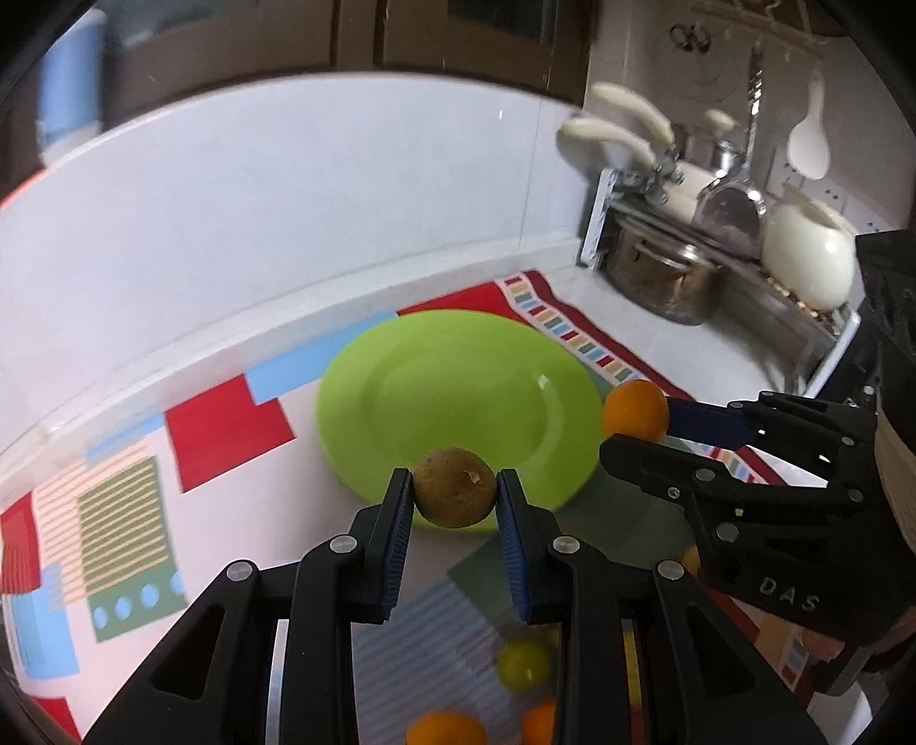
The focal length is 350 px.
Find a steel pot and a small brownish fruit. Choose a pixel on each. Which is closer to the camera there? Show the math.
Steel pot: at (663, 273), depth ~ 38.2 cm
Small brownish fruit: at (453, 485), depth ~ 10.4 cm
Comparison: 10.4 < 38.2
Closer to the camera: small brownish fruit
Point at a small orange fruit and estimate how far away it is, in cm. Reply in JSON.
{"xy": [634, 410], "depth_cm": 12.9}
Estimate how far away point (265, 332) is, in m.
0.27
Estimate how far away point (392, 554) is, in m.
0.08
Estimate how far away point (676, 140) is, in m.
0.31
